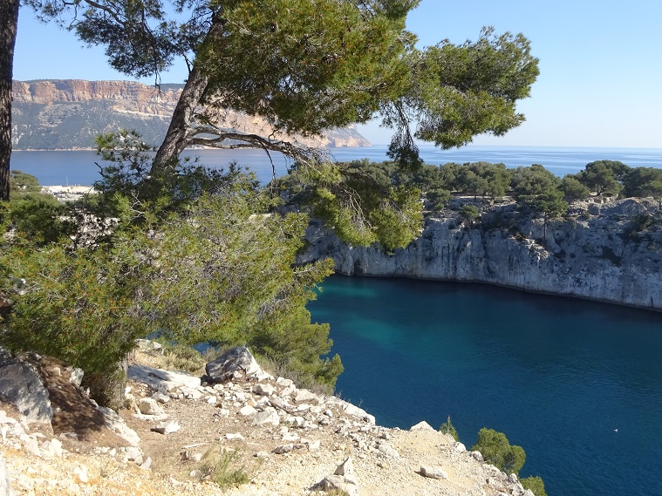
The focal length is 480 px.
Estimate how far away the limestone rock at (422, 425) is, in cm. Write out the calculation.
Opposite edges: (410, 430), (434, 430)
Real size ≈ 36.1 cm
Apparent size = 434 - 410 = 24 px
Distance from the camera = focal length × real size / apparent size = 480 × 36.1 / 24 = 722.0 cm
